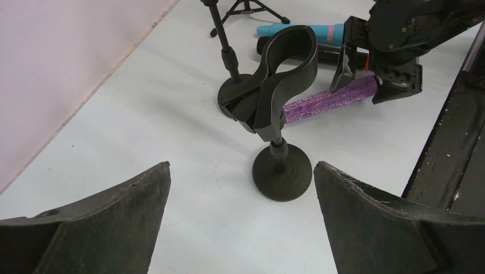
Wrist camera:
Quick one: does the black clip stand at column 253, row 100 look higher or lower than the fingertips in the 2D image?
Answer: Higher.
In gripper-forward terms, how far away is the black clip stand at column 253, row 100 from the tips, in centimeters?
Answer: About 7.2 cm.
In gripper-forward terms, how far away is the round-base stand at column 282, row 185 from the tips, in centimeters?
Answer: About 13.6 cm.
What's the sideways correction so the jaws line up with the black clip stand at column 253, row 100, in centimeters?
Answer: 0.9 cm to the right.
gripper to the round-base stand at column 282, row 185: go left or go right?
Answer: Right.
